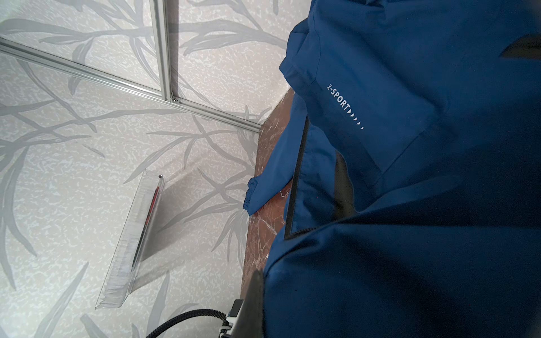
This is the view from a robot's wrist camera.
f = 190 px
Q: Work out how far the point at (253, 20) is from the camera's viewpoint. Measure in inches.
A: 18.7in.
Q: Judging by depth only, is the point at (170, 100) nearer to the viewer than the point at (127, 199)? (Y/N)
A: N.
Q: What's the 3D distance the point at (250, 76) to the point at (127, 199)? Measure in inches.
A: 22.6in.
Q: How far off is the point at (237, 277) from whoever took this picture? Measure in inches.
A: 28.4in.
